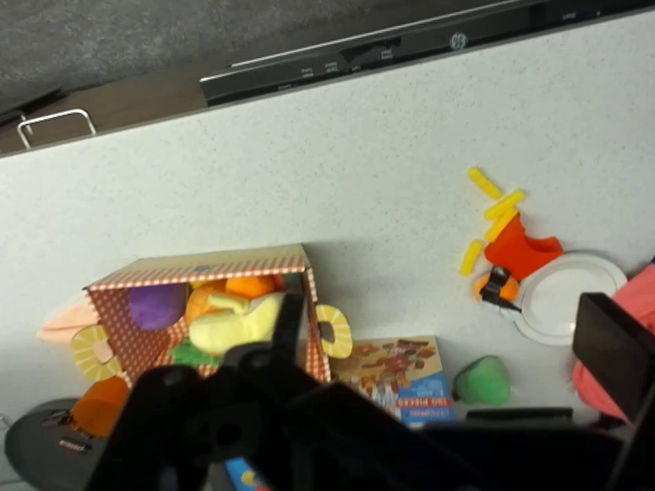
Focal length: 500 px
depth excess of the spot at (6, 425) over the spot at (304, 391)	78.4 cm.
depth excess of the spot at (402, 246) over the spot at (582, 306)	51.7 cm.
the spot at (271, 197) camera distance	64.1 cm.
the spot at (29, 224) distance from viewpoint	67.4 cm.
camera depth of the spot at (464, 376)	73.6 cm.
